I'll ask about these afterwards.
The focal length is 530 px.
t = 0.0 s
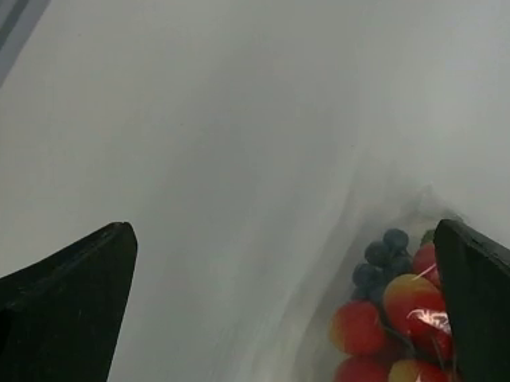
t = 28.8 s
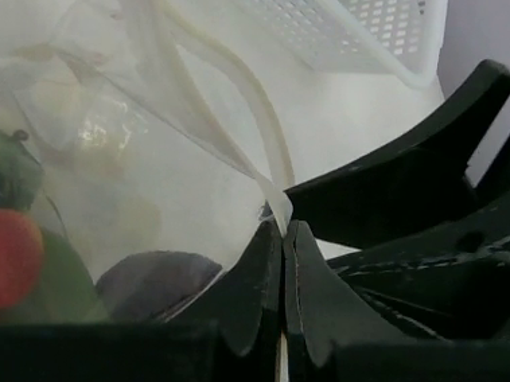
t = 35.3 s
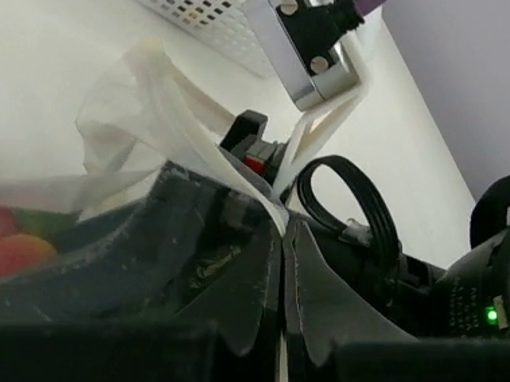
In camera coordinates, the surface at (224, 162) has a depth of 15.6 cm.
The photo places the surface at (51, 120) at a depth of 36.7 cm.
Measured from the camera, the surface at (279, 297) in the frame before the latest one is 9.4 cm away.
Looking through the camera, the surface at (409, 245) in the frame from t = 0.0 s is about 42.0 cm away.
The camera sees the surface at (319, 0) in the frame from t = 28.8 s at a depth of 34.5 cm.
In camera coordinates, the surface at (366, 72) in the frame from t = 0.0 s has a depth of 43.9 cm.
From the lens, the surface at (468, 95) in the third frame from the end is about 44.6 cm away.
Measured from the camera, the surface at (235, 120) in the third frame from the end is 42.1 cm away.
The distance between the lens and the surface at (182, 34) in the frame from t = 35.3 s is 45.6 cm.
